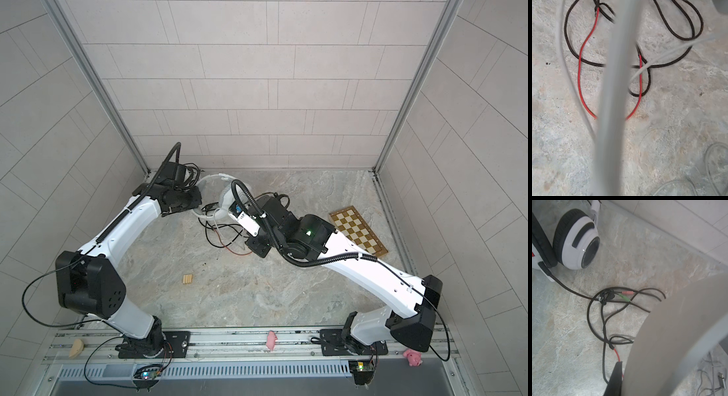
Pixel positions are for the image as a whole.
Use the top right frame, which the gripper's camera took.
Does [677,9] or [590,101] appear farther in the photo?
[677,9]

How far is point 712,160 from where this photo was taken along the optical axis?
406mm

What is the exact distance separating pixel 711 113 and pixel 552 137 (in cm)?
27.9

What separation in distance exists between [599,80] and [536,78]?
0.349 ft

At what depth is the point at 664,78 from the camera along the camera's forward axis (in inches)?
16.27

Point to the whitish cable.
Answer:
[616,70]

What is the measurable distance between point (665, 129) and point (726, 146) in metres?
0.112

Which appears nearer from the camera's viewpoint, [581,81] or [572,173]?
[572,173]

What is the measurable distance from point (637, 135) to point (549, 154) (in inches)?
5.67

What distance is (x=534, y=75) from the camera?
355 millimetres

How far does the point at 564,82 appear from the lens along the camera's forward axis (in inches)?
14.42

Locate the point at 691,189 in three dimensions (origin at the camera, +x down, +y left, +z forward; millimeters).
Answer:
(134, -93, 388)

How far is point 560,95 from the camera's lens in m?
0.361

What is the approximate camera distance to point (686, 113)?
0.411 metres

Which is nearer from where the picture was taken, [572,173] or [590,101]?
[572,173]

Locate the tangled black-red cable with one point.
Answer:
[580, 70]

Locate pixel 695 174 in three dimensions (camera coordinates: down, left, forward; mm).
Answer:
(115, -102, 394)

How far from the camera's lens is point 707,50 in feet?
1.471

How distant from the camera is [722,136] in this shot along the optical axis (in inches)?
16.52
